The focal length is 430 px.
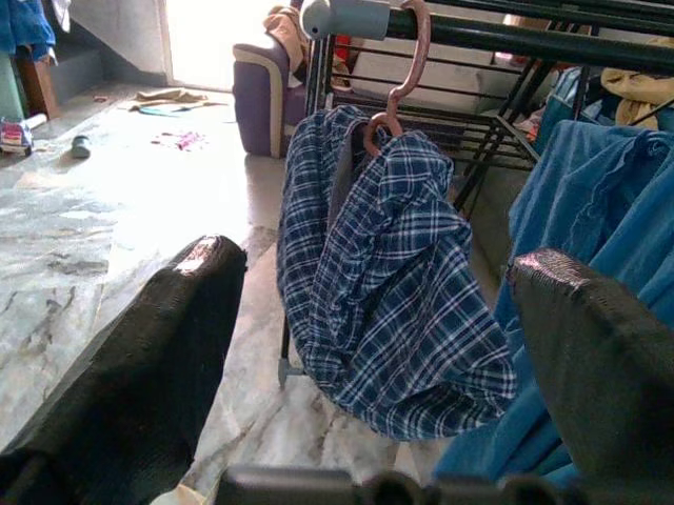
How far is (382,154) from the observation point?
1.054ft

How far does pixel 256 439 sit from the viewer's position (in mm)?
880

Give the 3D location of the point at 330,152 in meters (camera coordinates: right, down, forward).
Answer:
(-0.011, -0.096, 0.435)

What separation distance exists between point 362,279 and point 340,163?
113 mm

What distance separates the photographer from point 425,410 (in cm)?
32.3

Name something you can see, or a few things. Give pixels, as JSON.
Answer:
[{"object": "pink-brown hanger hook", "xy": [419, 59]}]

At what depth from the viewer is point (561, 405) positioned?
8.5 cm

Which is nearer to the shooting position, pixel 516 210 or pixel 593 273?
pixel 593 273

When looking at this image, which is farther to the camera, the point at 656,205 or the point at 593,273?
the point at 656,205

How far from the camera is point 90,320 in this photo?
1080mm

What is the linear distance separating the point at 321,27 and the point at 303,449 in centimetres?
81.5

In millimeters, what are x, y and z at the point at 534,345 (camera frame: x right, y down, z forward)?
(43, 22, 95)

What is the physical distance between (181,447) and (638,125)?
1021mm

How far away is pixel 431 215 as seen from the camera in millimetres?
307

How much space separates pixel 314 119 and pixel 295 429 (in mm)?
701

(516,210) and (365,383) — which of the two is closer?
(365,383)

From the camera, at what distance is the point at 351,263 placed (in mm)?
335

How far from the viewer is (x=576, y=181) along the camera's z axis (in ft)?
1.44
